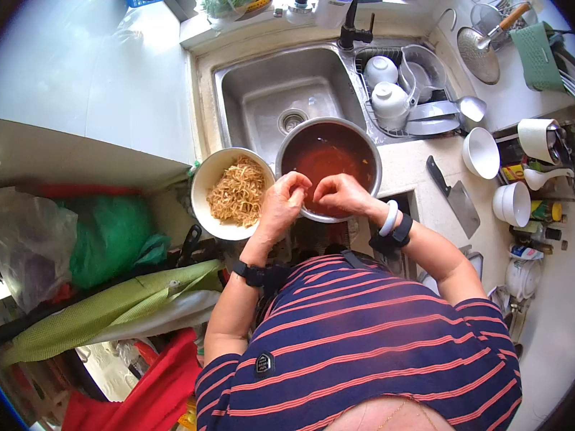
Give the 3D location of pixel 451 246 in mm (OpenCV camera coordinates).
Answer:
(295, 57, 315)

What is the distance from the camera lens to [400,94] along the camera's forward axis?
19.74 inches

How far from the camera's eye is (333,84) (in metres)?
0.664

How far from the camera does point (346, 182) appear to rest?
1.321ft

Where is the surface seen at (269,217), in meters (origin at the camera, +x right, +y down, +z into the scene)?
(-0.030, 0.003, 0.361)

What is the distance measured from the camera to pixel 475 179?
465mm

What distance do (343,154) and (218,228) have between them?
13.58 inches

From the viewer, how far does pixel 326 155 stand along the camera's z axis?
499 mm

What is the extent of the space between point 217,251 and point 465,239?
76.0 cm

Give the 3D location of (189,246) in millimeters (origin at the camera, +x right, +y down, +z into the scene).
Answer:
(-266, 86, 556)

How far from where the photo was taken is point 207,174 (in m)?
0.492

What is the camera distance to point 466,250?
0.480 metres

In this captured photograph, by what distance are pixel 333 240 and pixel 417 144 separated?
0.817 metres

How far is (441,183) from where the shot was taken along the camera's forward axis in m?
0.487

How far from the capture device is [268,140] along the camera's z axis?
2.432 feet

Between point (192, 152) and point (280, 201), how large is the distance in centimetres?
29.2
